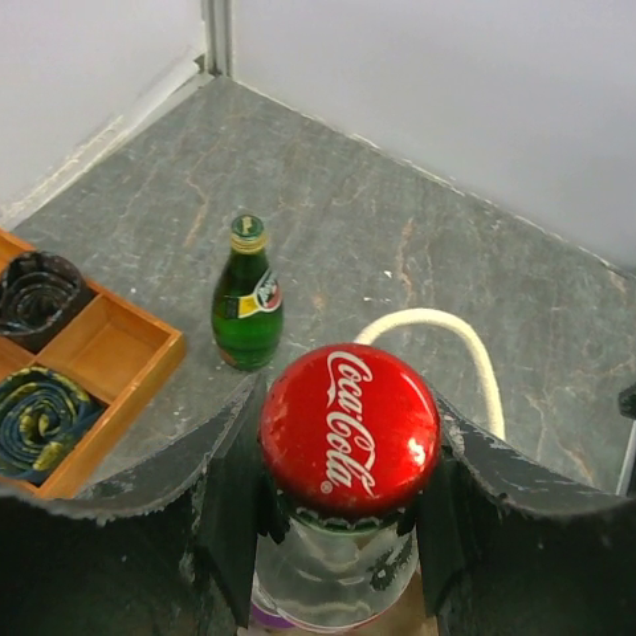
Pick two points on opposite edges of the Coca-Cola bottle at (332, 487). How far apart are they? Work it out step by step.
Physical size ~ 2.1 cm
Edges: (272, 485), (418, 491)
Size in the image = sqrt((418 - 272)**2 + (491 - 485)**2) = 146 px
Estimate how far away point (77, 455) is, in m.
0.414
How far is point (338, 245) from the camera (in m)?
0.635
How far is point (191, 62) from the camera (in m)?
0.770
